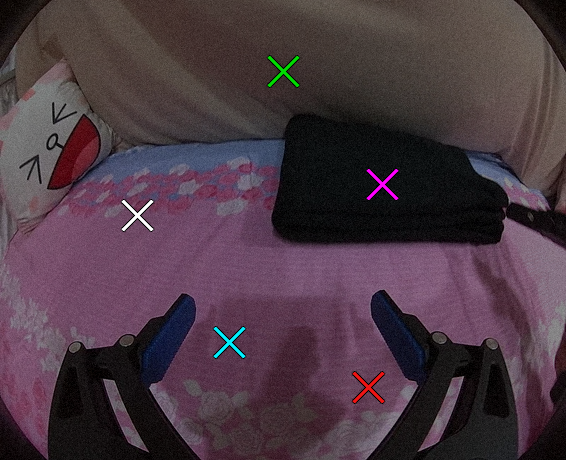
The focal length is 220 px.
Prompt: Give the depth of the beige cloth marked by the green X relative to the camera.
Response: approx. 25.8 centimetres

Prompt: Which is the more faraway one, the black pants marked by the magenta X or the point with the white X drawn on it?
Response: the point with the white X drawn on it

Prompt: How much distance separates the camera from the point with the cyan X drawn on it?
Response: approx. 15.0 centimetres

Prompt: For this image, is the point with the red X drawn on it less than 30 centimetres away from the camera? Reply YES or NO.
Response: YES

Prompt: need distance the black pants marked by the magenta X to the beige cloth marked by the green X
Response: approx. 21.6 centimetres

